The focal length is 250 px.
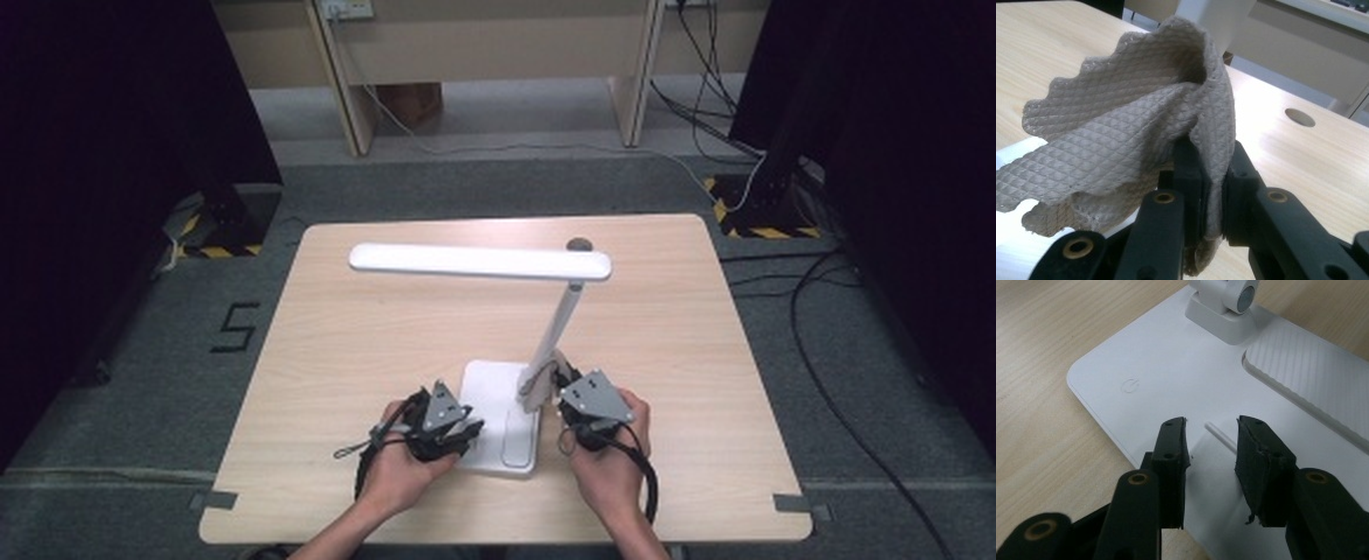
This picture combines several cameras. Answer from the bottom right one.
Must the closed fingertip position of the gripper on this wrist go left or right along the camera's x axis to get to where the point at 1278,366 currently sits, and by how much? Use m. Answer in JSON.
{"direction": "right", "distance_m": 0.036}

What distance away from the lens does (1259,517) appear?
0.078 meters

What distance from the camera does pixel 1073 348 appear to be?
0.189 meters

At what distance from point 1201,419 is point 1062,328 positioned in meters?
0.150

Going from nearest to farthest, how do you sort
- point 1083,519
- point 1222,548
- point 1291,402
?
point 1083,519 < point 1222,548 < point 1291,402

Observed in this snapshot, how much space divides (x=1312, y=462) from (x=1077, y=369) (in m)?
0.139

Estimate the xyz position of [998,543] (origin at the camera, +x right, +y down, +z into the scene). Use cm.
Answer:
(-8.7, 5.8, 12.2)

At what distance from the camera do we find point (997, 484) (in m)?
0.138

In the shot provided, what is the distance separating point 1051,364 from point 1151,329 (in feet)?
0.256

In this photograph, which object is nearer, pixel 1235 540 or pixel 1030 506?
pixel 1235 540

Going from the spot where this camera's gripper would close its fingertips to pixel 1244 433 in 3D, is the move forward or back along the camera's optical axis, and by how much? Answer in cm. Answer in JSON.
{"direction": "back", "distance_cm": 2.6}

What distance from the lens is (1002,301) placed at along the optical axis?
0.234 m

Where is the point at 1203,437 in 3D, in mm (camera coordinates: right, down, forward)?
(10, 9, 120)

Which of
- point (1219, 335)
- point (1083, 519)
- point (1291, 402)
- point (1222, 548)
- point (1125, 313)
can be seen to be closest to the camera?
point (1083, 519)

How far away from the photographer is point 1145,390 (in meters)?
0.139

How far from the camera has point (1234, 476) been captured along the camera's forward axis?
0.107 meters

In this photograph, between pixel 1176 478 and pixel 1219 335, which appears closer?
pixel 1176 478

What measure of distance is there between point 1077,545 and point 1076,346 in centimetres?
16.2

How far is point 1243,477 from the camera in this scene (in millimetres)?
98

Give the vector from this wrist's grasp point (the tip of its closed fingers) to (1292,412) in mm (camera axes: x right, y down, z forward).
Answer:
(39, -11, 6)

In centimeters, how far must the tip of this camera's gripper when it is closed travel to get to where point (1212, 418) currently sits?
1.4

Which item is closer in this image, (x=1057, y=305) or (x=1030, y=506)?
(x=1030, y=506)

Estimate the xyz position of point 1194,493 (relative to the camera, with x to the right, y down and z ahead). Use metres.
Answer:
(0.005, 0.031, 0.108)

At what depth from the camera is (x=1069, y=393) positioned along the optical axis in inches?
6.52

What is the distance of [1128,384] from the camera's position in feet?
0.471

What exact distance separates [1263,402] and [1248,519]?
5.7cm

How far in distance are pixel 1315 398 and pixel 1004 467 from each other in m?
0.168
